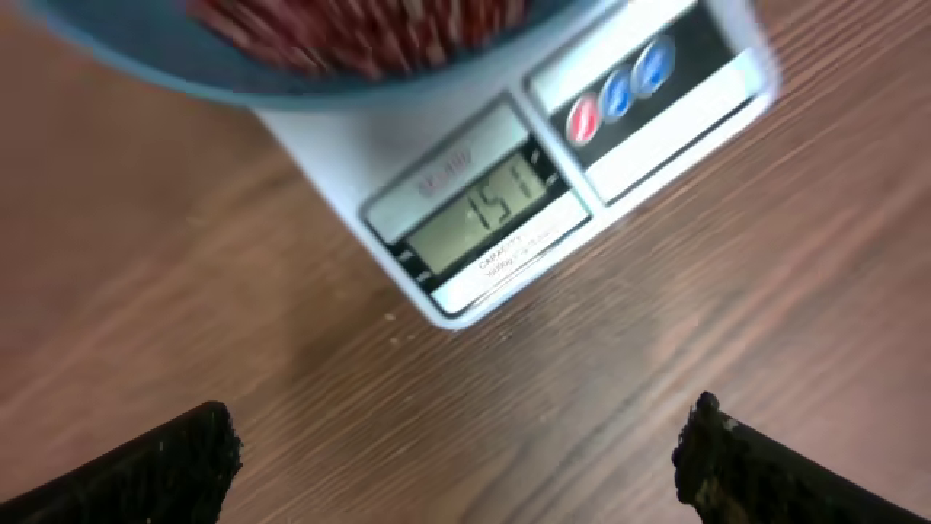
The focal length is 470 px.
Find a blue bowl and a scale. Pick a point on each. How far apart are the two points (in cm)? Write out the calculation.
Blue bowl: pixel (140, 34), depth: about 9.9 cm
Scale: pixel (473, 179), depth: about 17.0 cm
Gap in the image plane: about 7.4 cm
Depth gap = 17.0 - 9.9 = 7.1 cm
Distance = sqrt(gap in the image plane^2 + depth gap^2) = sqrt(7.4^2 + 7.1^2) = 10.3 cm
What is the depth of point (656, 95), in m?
0.165
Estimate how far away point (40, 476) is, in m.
0.219
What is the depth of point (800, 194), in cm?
18.7
